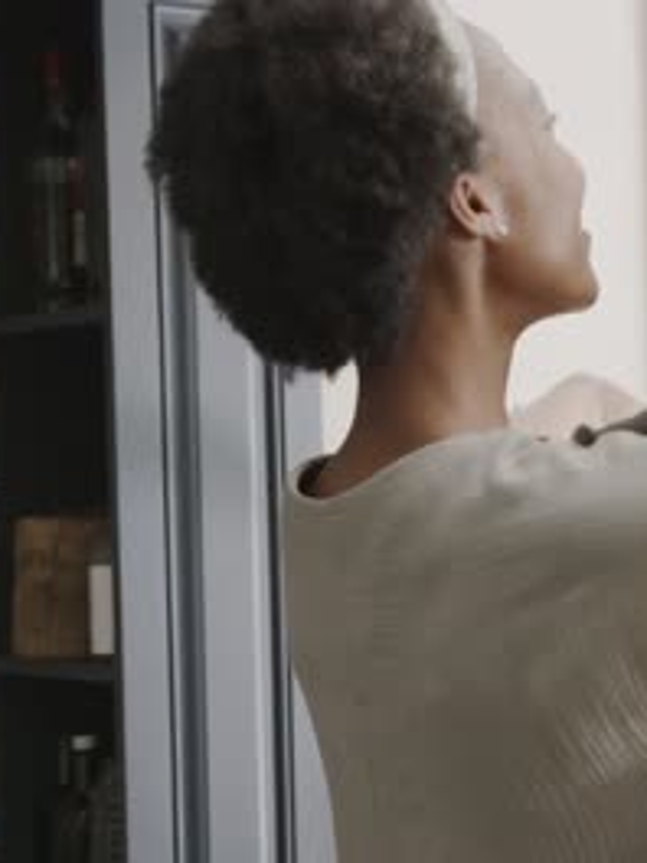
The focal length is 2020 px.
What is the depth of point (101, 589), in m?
2.350
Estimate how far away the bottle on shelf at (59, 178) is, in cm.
252.3
